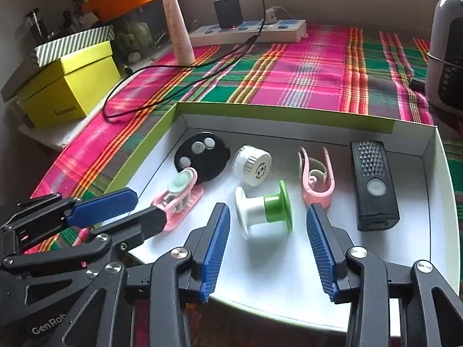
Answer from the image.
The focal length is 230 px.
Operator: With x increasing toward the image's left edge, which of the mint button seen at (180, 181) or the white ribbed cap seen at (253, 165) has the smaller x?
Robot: the white ribbed cap
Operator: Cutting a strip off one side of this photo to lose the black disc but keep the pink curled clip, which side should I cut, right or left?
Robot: left
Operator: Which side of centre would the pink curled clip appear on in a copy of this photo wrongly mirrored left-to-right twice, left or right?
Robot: right
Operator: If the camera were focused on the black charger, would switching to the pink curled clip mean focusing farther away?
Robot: no
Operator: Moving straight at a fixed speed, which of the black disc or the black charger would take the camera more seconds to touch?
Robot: the black charger
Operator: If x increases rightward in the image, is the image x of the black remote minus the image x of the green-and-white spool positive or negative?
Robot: positive
